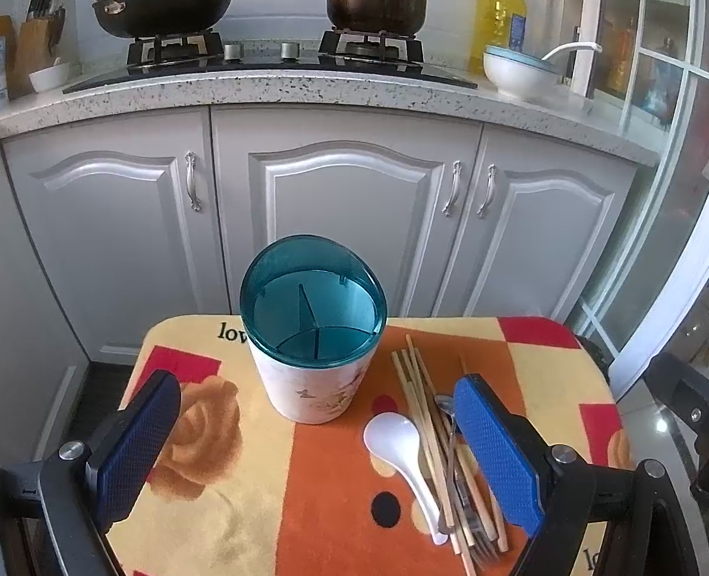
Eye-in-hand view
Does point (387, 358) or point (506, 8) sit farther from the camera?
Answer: point (506, 8)
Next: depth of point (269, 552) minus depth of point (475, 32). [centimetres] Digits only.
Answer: -60
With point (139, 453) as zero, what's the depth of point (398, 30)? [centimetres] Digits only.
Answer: 54
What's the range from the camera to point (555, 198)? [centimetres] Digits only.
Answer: 66
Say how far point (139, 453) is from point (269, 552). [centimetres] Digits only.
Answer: 24
